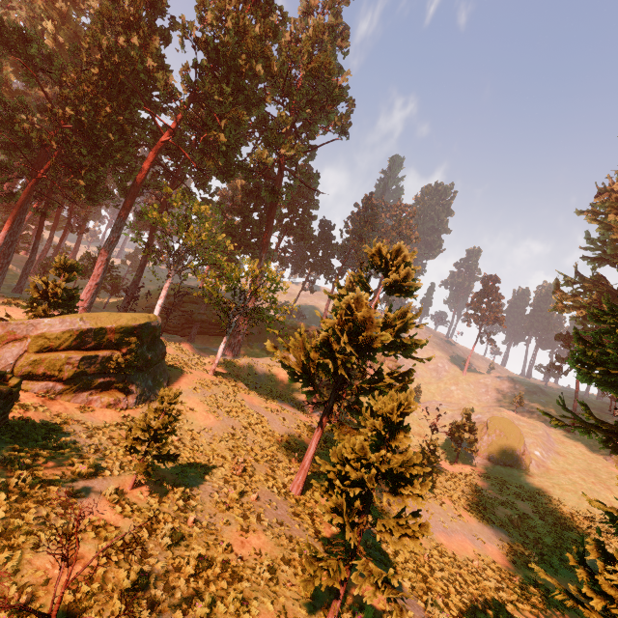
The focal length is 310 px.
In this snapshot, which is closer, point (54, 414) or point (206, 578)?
point (206, 578)

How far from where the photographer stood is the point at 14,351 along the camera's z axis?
14.4 metres

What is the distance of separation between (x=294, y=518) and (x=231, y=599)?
5.60 meters

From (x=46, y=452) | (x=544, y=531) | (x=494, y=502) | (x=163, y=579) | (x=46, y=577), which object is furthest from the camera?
(x=494, y=502)

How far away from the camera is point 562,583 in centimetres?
1789

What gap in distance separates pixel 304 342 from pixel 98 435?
9732 mm

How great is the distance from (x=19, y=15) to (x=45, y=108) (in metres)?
30.2

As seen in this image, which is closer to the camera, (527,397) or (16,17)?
(16,17)

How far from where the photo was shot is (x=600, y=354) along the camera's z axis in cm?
1370

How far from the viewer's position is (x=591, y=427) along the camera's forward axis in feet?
45.3

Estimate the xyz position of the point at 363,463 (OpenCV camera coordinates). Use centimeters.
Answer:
(133, 377, 755)

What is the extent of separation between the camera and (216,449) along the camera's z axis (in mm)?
16234

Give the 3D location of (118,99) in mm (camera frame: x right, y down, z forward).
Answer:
(-17445, -19123, 28266)

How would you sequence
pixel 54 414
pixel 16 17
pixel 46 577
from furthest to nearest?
pixel 16 17, pixel 54 414, pixel 46 577

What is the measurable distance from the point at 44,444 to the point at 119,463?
9.10 feet

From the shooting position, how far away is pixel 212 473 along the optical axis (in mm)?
14070

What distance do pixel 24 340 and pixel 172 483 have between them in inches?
396

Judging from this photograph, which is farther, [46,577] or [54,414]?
[54,414]

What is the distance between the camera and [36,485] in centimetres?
920

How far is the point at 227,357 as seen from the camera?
3731 cm

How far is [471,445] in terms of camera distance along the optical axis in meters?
36.3

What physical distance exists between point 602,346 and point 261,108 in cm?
3488

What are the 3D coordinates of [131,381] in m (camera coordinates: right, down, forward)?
(-9.80, 4.03, 17.09)
